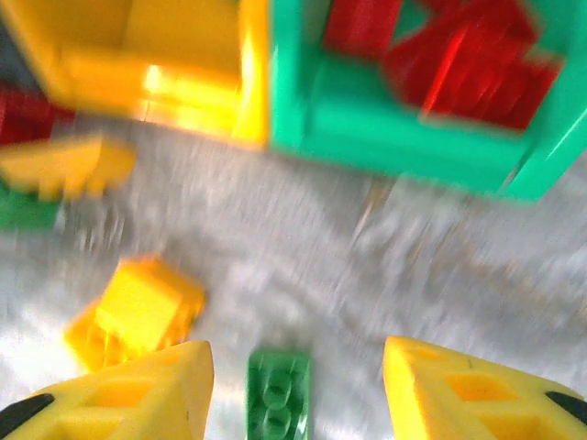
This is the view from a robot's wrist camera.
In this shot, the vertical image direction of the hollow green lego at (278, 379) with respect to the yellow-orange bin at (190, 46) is down.
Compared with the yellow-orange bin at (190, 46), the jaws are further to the right in the image.
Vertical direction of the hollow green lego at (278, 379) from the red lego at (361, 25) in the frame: down
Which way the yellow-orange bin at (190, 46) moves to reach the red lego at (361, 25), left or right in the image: right.
